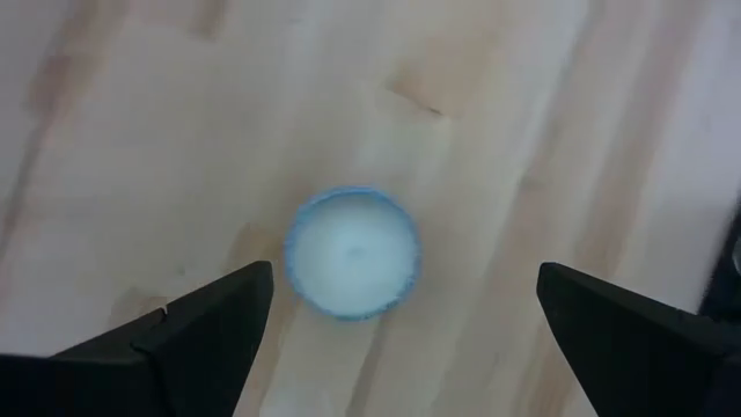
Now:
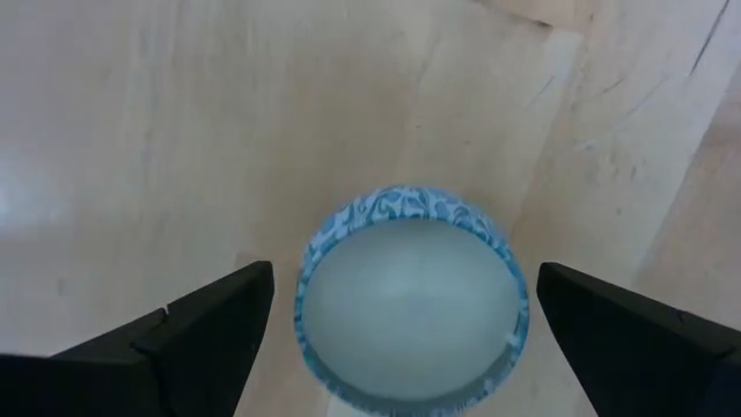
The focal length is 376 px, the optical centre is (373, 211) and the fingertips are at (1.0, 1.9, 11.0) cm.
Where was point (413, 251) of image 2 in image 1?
[359, 215]
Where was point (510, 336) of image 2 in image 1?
[409, 269]
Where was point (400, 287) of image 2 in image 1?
[350, 236]
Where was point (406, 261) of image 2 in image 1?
[354, 221]
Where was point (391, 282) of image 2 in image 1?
[346, 234]
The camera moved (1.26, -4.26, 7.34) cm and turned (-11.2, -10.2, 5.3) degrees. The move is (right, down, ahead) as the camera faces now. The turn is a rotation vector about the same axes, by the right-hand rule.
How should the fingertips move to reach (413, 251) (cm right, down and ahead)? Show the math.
Match in image 1: (359, 215)
Lens distortion: small
Without the rotation = (359, 215) rotated by (11.2, 10.2, -5.3) degrees = (424, 138)
Shift in y = 138 - 251 = -113 px
Pixels from centre = 138 - 211 = -73 px
Depth = (focal length * move down - pixels from centre * move ahead) / shift = (376 * (-4.26) - (-73) * 7.34) / (-113) = (-1601.76 - (-535.82)) / (-113) = -1065.94 / (-113) = 9.4 cm
Right of the camera = (x - centre x) * depth / focal length = (413 - 373) * 9.4 / 376 = 1.0 cm
Down from the camera = (y - centre y) * depth / focal length = (251 - 211) * 9.4 / 376 = 1.0 cm
Offset = (right, down, depth) - fingertips = (1.0, 1.0, 9.4) - (1.0, 1.9, 11.0) = (0.0, -0.9, -1.6) cm
Between the fingers? maybe
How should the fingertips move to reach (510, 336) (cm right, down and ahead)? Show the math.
Match in image 1: (409, 269)
Lens distortion: small
Without the rotation = (409, 269) rotated by (11.2, 10.2, -5.3) degrees = (480, 189)
Shift in y = 189 - 336 = -147 px
Pixels from centre = 189 - 211 = -22 px
Depth = (focal length * move down - pixels from centre * move ahead) / shift = (376 * (-4.26) - (-22) * 7.34) / (-147) = (-1601.76 - (-161.48)) / (-147) = -1440.28 / (-147) = 9.8 cm
Right of the camera = (x - centre x) * depth / focal length = (510 - 373) * 9.8 / 376 = 3.6 cm
Down from the camera = (y - centre y) * depth / focal length = (336 - 211) * 9.8 / 376 = 3.3 cm
Offset = (right, down, depth) - fingertips = (3.6, 3.3, 9.8) - (1.0, 1.9, 11.0) = (2.6, 1.4, -1.2) cm
Between the fingers? maybe
